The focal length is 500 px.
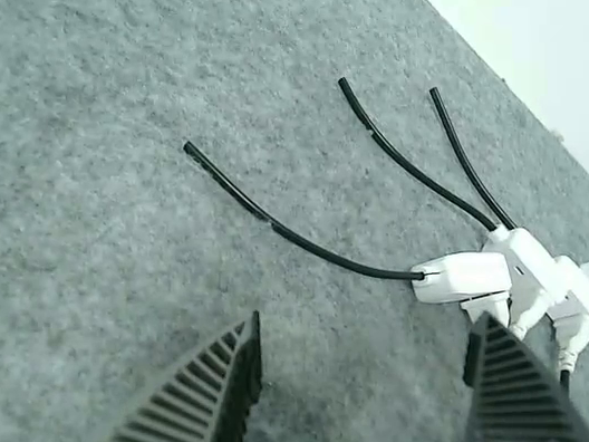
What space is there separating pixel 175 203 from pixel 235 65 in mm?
89

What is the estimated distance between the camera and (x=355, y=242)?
249 mm

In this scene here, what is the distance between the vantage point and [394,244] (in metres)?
0.265

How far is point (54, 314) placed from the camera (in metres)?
0.159

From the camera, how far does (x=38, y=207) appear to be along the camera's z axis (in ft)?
0.555

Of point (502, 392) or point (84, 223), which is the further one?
point (84, 223)

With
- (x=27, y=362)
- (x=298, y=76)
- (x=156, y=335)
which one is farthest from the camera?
(x=298, y=76)

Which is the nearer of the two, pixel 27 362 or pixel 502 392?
pixel 502 392

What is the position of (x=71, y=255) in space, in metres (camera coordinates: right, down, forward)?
(-0.073, 0.011, 0.169)

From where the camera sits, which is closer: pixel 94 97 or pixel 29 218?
pixel 29 218

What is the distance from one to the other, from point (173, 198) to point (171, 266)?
1.10 inches

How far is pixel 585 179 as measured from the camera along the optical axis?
1.502 ft

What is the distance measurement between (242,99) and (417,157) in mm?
123

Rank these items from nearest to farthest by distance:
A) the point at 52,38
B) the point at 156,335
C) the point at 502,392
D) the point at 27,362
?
1. the point at 502,392
2. the point at 27,362
3. the point at 156,335
4. the point at 52,38

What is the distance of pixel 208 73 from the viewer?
0.780ft

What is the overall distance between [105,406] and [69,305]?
34 mm

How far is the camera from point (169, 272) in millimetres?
186

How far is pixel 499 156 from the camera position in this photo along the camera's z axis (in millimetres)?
375

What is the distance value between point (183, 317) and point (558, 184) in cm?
35.9

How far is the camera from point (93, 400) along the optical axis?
0.510ft

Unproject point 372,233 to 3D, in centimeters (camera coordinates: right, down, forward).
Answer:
(4.0, 0.7, 25.9)

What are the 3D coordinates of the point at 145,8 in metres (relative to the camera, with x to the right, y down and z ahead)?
(-0.066, -0.094, 0.231)

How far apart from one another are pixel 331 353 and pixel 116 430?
5.45 inches
